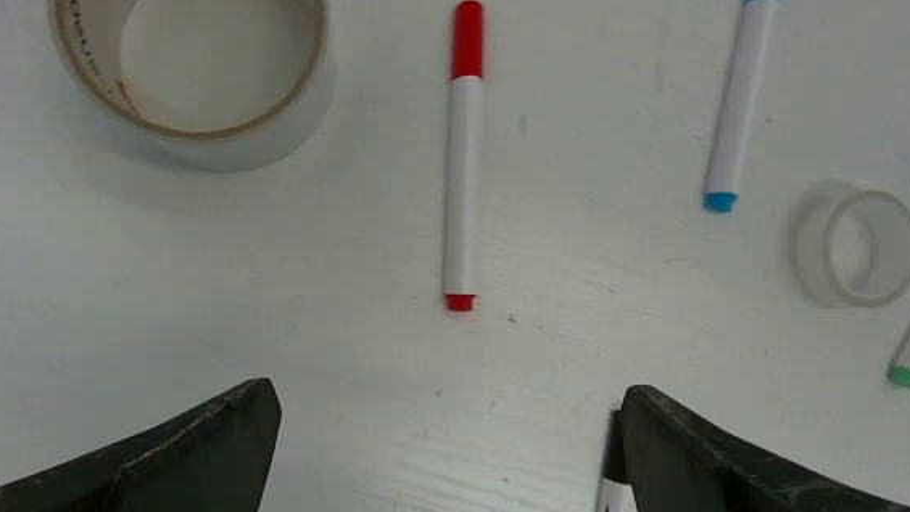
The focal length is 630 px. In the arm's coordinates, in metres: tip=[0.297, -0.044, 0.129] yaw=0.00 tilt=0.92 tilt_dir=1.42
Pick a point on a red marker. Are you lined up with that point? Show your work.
Red marker: at (469, 18)
Where the gripper would land if lowered straight down: (403, 372)
Offset right in the picture ≈ 0.023 m
Offset up in the picture ≈ 0.141 m
Picture right, in the arm's axes = (cos(yaw), sin(yaw)) = (cos(0.00), sin(0.00)) = (1.000, 0.000)
Picture up, in the arm's axes = (-sin(yaw), cos(yaw)) = (0.000, 1.000)
Move = offset right · picture right + offset up · picture up = 0.023 · (1.000, 0.000) + 0.141 · (0.000, 1.000) = (0.023, 0.141) m
Target = tip + move = (0.297, -0.044) + (0.023, 0.141) = (0.320, 0.097) m
Length of the move = √(0.023² + 0.141²) = 0.143 m
Lined up (within 0.02 m)? 0.143 ≥ 0.02, so no
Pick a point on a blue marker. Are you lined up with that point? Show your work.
Blue marker: at (736, 86)
Where the gripper would land if lowered straight down: (403, 372)
Offset right in the picture ≈ 0.141 m
Offset up in the picture ≈ 0.124 m
Picture right, in the arm's axes = (cos(yaw), sin(yaw)) = (cos(0.00), sin(0.00)) = (1.000, 0.000)
Picture up, in the arm's axes = (-sin(yaw), cos(yaw)) = (0.000, 1.000)
Move = offset right · picture right + offset up · picture up = 0.141 · (1.000, 0.000) + 0.124 · (0.000, 1.000) = (0.141, 0.124) m
Target = tip + move = (0.297, -0.044) + (0.141, 0.124) = (0.438, 0.080) m
Length of the move = √(0.141² + 0.124²) = 0.188 m
Lined up (within 0.02 m)? 0.188 ≥ 0.02, so no
